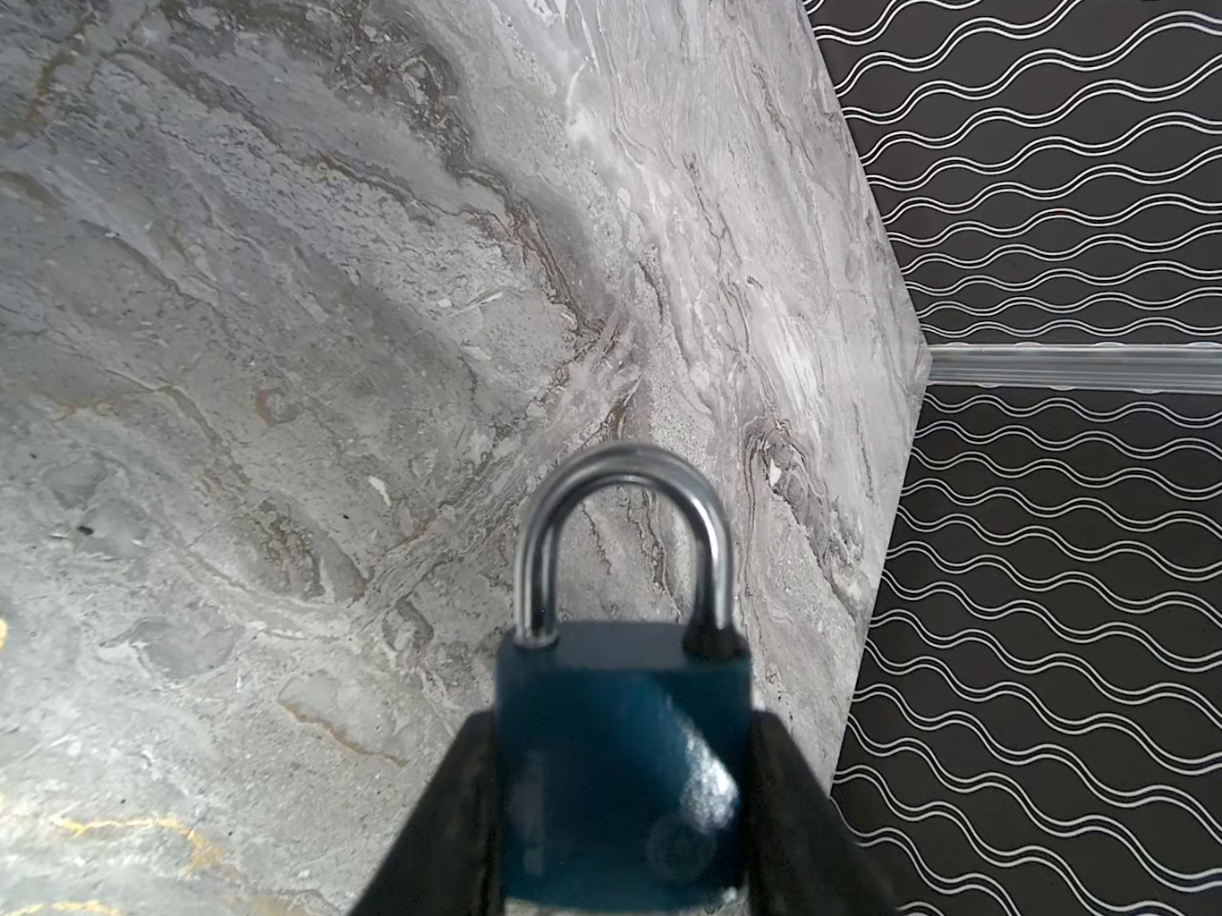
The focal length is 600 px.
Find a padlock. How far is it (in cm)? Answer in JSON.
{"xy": [620, 705], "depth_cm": 8.2}
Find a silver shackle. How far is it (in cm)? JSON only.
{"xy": [615, 462], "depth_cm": 8.7}
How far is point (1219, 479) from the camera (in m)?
0.597
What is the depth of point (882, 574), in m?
0.738
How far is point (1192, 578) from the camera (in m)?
0.568
